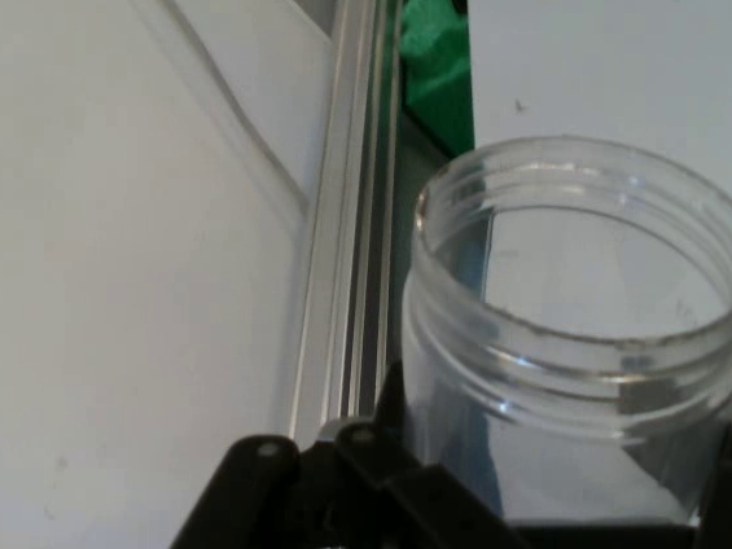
Need depth of the spot at pixel [74, 475] from the camera. Roughly is fine.
=> 46 centimetres
i need the depth for the spot at pixel [214, 167]
Roughly is fine.
=> 66 centimetres
what depth is the spot at pixel [126, 398] at
Roughly is fine.
=> 51 centimetres
